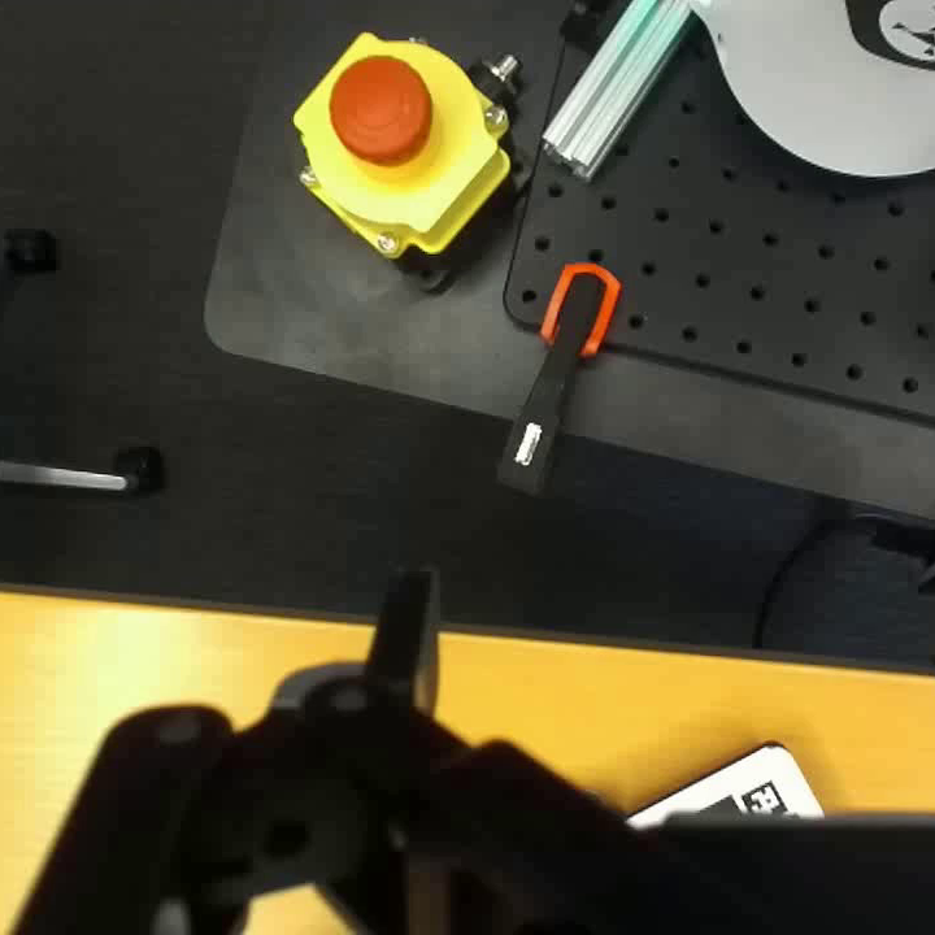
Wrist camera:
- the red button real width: 3.8cm.
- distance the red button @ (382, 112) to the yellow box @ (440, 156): 3.4cm.
